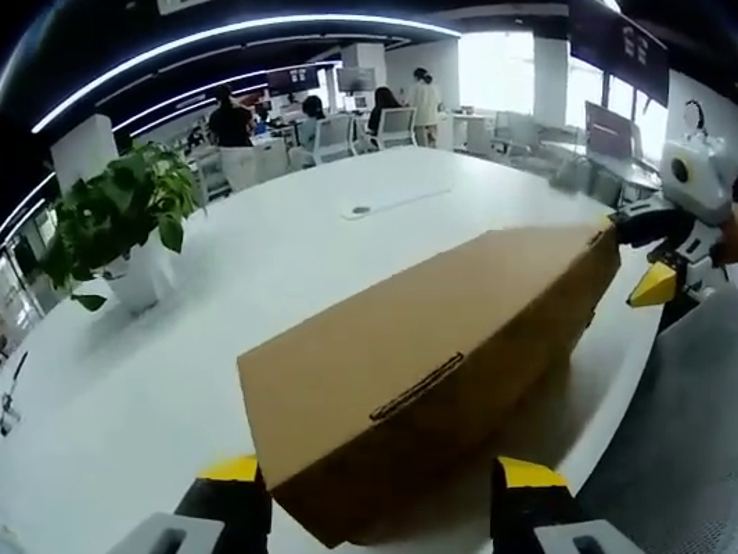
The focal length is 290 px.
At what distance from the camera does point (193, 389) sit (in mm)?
286

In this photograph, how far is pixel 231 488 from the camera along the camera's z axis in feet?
0.21

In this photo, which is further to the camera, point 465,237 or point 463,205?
point 463,205

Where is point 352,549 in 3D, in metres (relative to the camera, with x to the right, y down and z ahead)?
(-0.016, 0.198, 0.146)

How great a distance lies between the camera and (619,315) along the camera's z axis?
1.016ft

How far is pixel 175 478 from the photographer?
0.632ft

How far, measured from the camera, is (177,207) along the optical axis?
0.45m

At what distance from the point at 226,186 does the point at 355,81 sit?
6.585 ft

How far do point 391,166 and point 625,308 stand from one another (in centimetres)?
83.6

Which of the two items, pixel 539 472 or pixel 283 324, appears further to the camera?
pixel 283 324

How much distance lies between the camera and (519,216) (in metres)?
0.58

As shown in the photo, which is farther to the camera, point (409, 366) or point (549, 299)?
point (549, 299)

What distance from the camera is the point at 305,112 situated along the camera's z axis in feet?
8.07

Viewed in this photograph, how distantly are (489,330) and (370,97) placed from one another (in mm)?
3976

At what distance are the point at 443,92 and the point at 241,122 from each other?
3.88m

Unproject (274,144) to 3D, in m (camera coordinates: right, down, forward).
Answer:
(-0.974, -1.407, 2.720)

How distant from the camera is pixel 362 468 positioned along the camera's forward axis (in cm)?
9.2

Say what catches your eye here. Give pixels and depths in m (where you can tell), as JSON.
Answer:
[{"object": "grey mesh chair", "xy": [708, 435]}, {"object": "white table", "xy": [121, 381]}, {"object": "potted plant", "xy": [121, 220]}, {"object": "brown cardboard shoe box", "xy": [427, 352], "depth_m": 0.129}]
